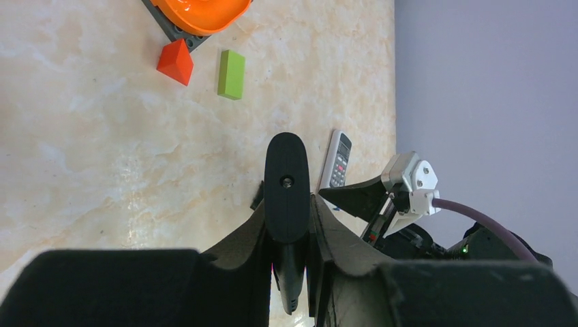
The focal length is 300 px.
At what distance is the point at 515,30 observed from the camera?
668 mm

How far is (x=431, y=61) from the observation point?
780 millimetres

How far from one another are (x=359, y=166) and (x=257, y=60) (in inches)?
13.07

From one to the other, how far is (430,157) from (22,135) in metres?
0.822

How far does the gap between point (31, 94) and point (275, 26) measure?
0.953 ft

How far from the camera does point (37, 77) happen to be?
8.16 inches

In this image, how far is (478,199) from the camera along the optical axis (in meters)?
0.739

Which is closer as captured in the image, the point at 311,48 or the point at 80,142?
the point at 80,142

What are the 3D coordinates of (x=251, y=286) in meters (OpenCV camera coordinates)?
(-0.011, 0.032, 0.077)

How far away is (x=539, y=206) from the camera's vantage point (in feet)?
2.184

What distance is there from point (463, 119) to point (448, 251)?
23.02 inches

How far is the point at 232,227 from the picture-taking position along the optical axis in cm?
35.3

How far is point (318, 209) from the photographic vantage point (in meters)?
0.132

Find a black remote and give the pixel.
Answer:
[257,196]

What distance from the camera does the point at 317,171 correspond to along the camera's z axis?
1.624 feet

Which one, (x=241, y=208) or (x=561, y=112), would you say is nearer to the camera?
(x=241, y=208)

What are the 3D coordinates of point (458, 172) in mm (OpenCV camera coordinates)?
(429, 22, 763)

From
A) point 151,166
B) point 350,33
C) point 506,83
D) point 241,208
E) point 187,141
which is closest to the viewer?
point 151,166
